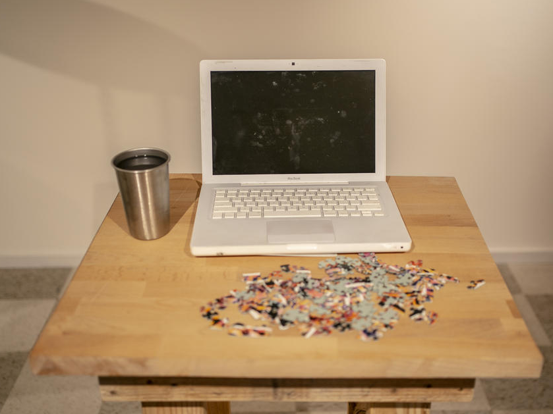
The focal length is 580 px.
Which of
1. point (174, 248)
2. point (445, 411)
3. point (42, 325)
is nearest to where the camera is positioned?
point (174, 248)

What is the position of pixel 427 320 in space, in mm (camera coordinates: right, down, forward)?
(262, 197, 1001)

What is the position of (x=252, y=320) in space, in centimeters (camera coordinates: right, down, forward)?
(-4, 20, 101)

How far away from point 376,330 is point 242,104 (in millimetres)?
640

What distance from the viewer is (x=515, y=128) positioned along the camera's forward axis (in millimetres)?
1903

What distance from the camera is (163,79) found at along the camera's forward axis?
1820 mm

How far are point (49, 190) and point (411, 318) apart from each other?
149cm

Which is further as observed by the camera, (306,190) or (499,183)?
(499,183)

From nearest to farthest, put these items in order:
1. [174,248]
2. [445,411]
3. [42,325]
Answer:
[174,248] → [445,411] → [42,325]

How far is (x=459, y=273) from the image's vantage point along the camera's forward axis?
3.69 ft

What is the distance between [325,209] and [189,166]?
0.79 m

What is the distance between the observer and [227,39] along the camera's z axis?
5.73 ft

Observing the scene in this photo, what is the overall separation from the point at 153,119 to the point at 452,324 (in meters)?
1.24

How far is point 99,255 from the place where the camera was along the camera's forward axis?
1.20 metres

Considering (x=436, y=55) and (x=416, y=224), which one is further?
(x=436, y=55)

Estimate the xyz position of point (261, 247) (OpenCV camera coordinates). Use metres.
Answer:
(-0.03, 0.08, 1.18)

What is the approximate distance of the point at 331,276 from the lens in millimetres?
1112

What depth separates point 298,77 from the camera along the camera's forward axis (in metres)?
1.35

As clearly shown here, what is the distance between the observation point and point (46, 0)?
1.72m

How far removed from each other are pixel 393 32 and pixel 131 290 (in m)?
1.12

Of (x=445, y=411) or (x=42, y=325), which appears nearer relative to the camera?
(x=445, y=411)

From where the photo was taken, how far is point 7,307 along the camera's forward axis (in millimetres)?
2063

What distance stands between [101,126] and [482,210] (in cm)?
135
